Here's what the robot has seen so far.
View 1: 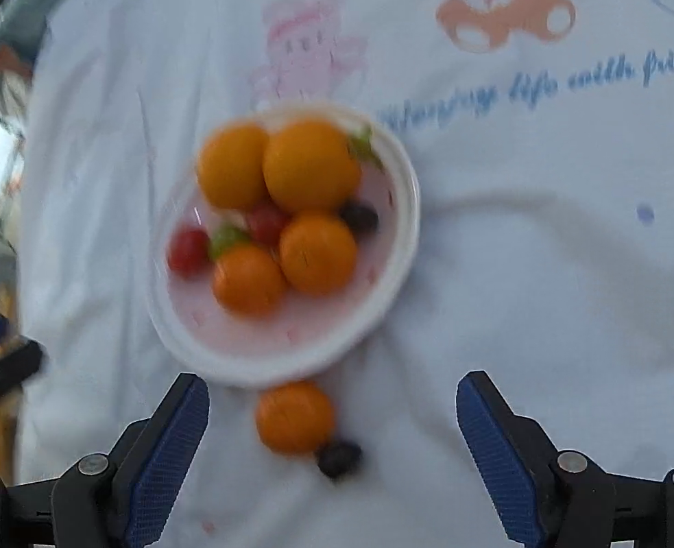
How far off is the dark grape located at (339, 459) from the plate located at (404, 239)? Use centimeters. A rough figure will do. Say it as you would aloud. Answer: twelve centimetres
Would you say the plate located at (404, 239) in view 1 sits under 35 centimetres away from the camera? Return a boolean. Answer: true
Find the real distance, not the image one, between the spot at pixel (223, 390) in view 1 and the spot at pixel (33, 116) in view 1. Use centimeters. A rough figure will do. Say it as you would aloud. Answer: forty-three centimetres
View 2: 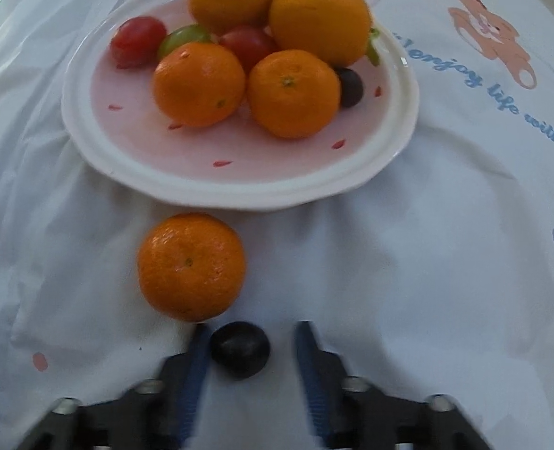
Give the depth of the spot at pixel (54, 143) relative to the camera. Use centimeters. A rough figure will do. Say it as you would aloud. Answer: thirteen centimetres
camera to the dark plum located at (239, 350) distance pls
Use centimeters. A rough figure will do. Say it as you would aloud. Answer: ten centimetres
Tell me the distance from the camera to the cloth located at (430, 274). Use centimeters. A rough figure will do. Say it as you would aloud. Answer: twelve centimetres
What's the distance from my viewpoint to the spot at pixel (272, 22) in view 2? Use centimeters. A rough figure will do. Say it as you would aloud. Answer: thirteen centimetres
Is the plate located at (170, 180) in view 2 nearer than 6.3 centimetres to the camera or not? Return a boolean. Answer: false
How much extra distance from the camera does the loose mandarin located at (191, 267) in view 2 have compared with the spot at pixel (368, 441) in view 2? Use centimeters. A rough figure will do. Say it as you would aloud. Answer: five centimetres
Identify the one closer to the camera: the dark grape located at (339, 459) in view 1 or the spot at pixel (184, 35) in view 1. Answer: the dark grape located at (339, 459) in view 1
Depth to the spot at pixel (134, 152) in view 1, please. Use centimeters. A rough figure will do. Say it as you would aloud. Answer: thirty-seven centimetres
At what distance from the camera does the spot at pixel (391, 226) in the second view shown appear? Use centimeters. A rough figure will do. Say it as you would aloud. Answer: twelve centimetres
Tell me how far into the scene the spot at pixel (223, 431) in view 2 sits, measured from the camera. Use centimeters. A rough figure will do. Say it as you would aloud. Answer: ten centimetres
